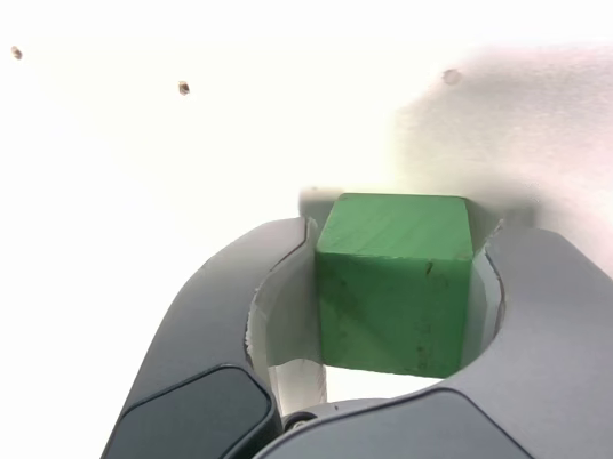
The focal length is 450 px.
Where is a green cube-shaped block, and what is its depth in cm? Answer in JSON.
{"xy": [393, 252], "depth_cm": 11.2}
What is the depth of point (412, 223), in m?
0.124
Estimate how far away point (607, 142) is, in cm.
12.3
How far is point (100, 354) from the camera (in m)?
0.219
